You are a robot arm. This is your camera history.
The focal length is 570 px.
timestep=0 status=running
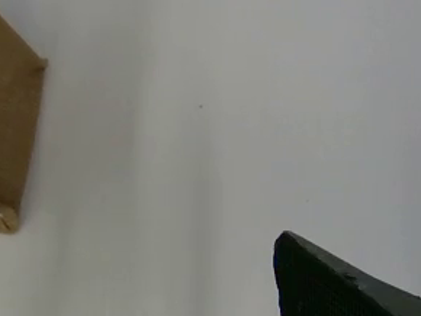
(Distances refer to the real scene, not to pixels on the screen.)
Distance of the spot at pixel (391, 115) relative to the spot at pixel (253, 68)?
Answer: 9.9 centimeters or so.
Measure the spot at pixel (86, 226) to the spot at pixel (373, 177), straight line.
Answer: Estimated: 19.8 centimeters.
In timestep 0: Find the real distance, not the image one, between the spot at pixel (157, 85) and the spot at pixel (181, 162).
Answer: roughly 6.3 centimeters
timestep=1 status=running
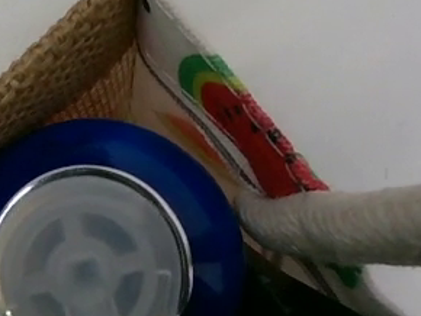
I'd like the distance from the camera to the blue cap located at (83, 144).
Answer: The blue cap located at (83, 144) sits about 9.6 centimeters away.
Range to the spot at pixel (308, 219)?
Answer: I'd say 8.7 centimeters.
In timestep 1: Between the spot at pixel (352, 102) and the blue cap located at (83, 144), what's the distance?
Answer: That's roughly 18.2 centimeters.
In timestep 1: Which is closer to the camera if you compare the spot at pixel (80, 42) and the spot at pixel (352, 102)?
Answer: The spot at pixel (80, 42) is the nearer one.
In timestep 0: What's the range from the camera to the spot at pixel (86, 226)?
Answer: Looks like 39.9 centimeters.
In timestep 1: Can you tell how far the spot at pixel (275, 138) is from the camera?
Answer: Somewhere near 9.0 centimeters.
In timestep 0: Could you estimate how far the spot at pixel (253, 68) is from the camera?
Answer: Approximately 42.7 centimeters.
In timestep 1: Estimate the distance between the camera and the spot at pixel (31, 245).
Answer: It's 8.8 centimeters away.
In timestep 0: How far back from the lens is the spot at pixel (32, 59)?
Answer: The spot at pixel (32, 59) sits about 41.0 centimeters away.
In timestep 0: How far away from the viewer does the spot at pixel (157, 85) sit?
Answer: Maybe 42.6 centimeters.
